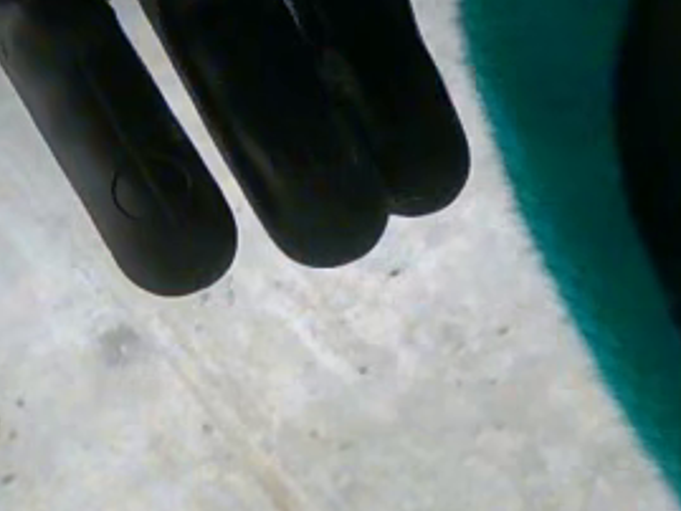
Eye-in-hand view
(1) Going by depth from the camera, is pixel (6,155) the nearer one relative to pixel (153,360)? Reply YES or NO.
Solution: NO
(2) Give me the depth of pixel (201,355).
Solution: Pixel (201,355) sits about 35.3 in away.
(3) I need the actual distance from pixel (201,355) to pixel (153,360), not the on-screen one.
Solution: Roughly 1.7 in.
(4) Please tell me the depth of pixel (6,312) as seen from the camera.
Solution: It's about 37.5 in away.
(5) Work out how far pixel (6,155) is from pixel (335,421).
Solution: I'd say 19.7 in.
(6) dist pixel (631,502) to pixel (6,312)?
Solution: Just about 23.1 in.
